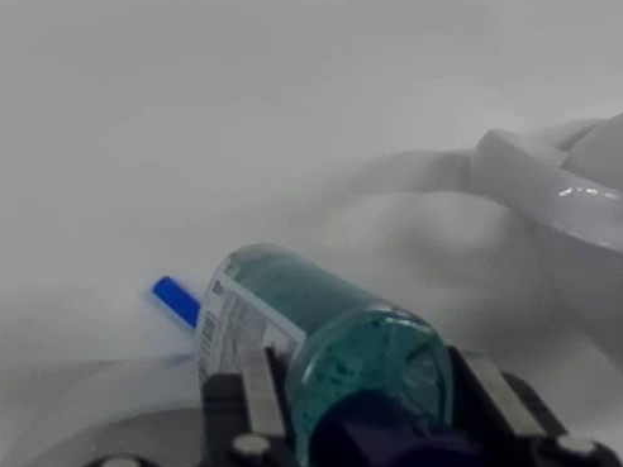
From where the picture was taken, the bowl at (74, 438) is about 25 cm away.
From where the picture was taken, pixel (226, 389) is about 16 cm away.
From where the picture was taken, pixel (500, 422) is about 15 cm away.
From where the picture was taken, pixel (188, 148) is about 30 cm away.
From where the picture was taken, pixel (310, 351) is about 16 cm away.
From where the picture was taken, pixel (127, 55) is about 28 cm away.
